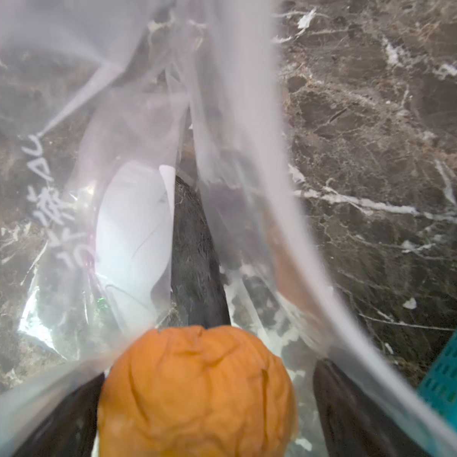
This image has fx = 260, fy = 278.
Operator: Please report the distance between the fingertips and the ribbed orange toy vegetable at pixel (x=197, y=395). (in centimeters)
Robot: 1.4 centimeters.
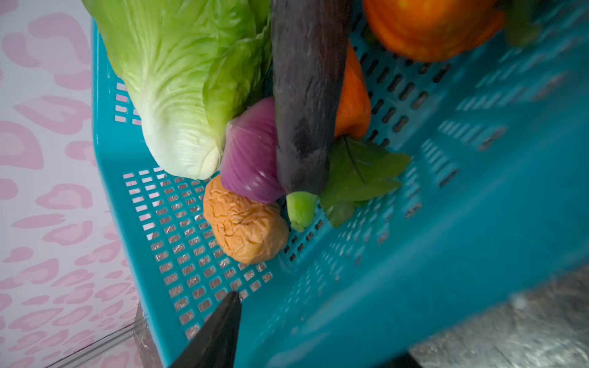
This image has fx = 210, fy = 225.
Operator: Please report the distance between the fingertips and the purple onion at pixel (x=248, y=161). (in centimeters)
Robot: 7.4 centimeters.
